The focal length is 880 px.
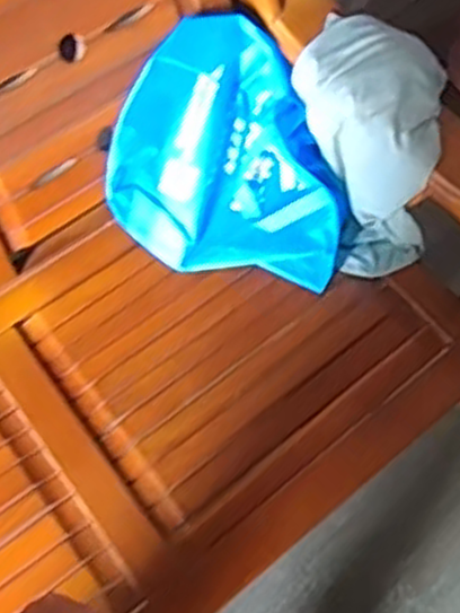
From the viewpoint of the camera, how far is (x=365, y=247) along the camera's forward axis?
1240 mm

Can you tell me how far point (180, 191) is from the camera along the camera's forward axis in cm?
123.7

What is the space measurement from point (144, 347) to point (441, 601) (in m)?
0.602

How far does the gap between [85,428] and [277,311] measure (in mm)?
301

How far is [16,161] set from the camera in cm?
111.9

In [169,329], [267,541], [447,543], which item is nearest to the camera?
[267,541]

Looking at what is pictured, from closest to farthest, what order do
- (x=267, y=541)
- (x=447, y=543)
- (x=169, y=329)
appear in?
(x=267, y=541) < (x=169, y=329) < (x=447, y=543)

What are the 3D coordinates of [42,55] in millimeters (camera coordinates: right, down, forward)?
(-233, -310, 1061)

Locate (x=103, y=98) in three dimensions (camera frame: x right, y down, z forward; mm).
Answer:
(-169, -276, 1143)

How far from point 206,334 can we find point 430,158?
38.5cm

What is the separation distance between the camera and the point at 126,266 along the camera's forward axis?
4.140 ft

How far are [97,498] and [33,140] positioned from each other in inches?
18.05

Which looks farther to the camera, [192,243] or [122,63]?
[192,243]

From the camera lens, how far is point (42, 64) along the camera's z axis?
1070mm

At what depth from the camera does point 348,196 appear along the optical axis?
3.956ft

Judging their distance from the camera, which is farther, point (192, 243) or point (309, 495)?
point (192, 243)

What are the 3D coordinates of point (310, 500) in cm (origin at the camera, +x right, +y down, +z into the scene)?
(9.9, 23.5, 110.5)

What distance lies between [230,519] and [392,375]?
0.279 meters

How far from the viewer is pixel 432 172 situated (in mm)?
1082

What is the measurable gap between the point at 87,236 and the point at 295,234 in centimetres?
30.3

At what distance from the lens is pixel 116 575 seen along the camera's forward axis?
3.504 ft

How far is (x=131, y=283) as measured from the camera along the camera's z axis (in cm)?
125.2
